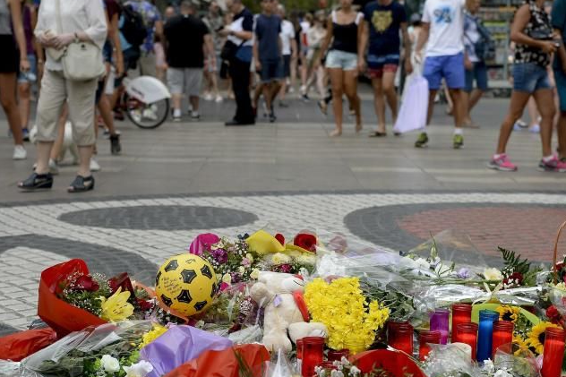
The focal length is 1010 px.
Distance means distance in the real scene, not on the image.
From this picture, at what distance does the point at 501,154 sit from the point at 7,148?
5968 mm

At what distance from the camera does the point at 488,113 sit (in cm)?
1954

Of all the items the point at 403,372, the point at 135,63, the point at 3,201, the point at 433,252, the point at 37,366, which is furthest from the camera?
the point at 135,63

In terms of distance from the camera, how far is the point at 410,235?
7085 mm

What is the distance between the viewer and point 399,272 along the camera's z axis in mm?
4485

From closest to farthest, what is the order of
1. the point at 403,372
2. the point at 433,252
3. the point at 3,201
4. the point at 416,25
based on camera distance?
the point at 403,372
the point at 433,252
the point at 3,201
the point at 416,25

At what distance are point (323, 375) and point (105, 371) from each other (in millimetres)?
837

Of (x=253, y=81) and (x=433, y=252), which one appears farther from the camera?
(x=253, y=81)

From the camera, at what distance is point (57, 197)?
878cm

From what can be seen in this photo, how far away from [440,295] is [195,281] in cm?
112

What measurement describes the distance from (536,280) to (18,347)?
96.1 inches

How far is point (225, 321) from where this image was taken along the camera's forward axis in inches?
175

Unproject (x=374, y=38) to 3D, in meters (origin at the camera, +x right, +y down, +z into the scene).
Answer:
(1.23, -2.01, 13.52)

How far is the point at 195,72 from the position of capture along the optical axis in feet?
58.0

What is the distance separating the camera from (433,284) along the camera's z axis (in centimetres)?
461

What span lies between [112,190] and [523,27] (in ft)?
14.4

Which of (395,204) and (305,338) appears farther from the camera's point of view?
(395,204)

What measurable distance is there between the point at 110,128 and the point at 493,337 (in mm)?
8178

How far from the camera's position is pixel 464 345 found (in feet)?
13.1

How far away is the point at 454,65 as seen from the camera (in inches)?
507

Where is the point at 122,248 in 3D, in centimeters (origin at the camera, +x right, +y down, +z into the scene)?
(-105, 39, 663)

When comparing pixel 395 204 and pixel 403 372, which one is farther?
pixel 395 204

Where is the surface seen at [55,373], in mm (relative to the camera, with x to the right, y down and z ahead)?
(-915, 748, 4075)
